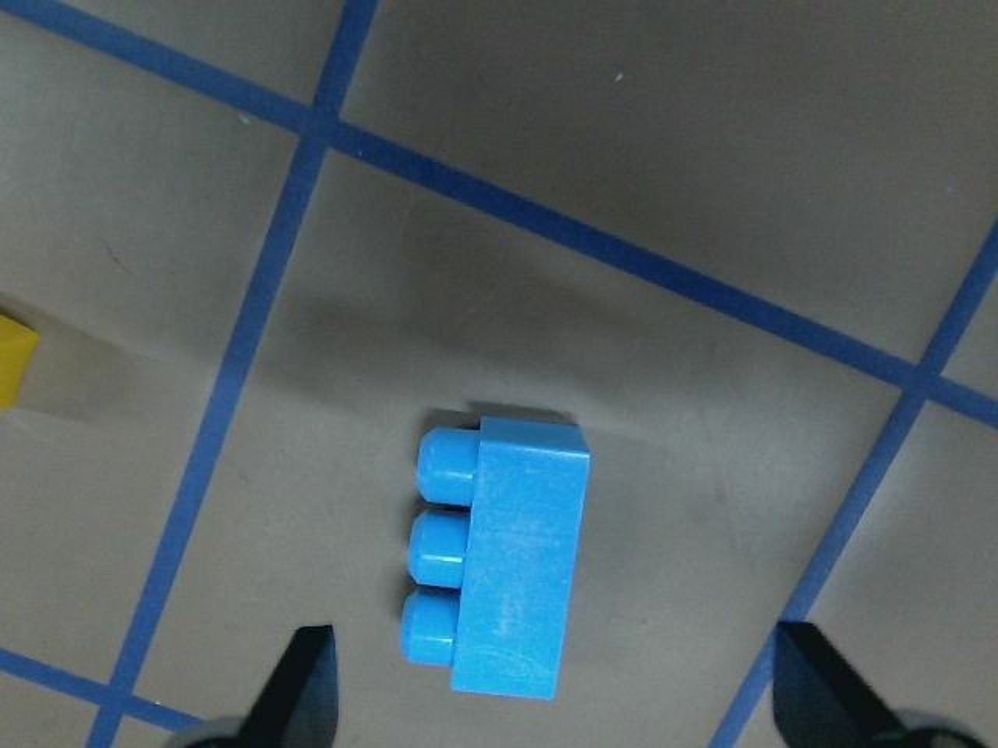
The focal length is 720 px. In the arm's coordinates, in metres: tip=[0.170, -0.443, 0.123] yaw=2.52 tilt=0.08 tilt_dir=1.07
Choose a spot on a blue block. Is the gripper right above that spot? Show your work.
Blue block: at (493, 561)
Where the gripper would land: (540, 506)
Offset right in the image ≈ -0.016 m
Offset up in the image ≈ -0.019 m
Image right, in the arm's axes = (cos(yaw), sin(yaw)) = (cos(2.52), sin(2.52)) = (-0.813, 0.582)
Image up, in the arm's axes = (-sin(yaw), cos(yaw)) = (-0.582, -0.813)
Move = offset right * image right + offset up * image up = -0.016 * (-0.813, 0.582) + (-0.019) * (-0.582, -0.813) = (0.024, 0.006) m
New position = tip + move = (0.170, -0.443) + (0.024, 0.006) = (0.194, -0.437) m
Length of the move = sqrt(0.024^2 + 0.006^2) = 0.025 m
Lined up (within 0.02 m)? 0.025 >= 0.02, so no
